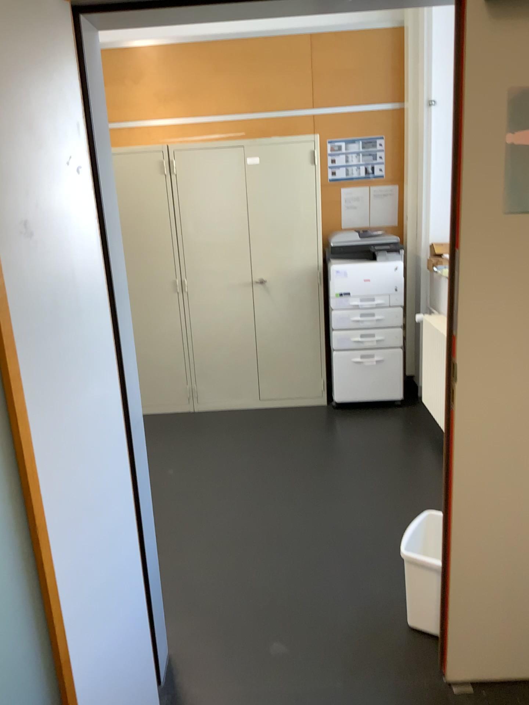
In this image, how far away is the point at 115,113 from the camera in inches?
172

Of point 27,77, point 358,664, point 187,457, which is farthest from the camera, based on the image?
point 187,457

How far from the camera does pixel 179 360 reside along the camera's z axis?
4.29m

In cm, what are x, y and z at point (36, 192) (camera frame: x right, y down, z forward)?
(-48, -32, 124)

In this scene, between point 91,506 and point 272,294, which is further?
point 272,294

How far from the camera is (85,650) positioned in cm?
148

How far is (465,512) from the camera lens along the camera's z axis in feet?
5.60

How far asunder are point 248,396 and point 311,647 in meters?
2.41

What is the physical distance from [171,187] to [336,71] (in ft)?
4.85

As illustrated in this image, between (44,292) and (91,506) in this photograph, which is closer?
(44,292)

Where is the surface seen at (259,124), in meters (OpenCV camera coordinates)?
(-0.03, -1.63, 4.35)

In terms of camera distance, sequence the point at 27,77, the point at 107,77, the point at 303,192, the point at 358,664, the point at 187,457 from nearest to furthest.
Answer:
the point at 27,77 → the point at 358,664 → the point at 187,457 → the point at 303,192 → the point at 107,77

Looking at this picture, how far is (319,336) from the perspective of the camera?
4223 millimetres

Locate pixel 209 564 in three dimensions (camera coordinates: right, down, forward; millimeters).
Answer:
(-232, 945, 2531)

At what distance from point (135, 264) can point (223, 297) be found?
66cm

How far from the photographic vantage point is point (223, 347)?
4.27m

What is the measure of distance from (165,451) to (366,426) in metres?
1.34

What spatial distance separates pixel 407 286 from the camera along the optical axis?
4152 mm

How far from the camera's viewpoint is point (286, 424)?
4070 millimetres

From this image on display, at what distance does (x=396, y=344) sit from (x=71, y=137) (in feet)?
10.2

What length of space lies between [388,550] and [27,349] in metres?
1.90

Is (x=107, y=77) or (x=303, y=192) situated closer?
(x=303, y=192)

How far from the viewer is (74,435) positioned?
1.40 meters
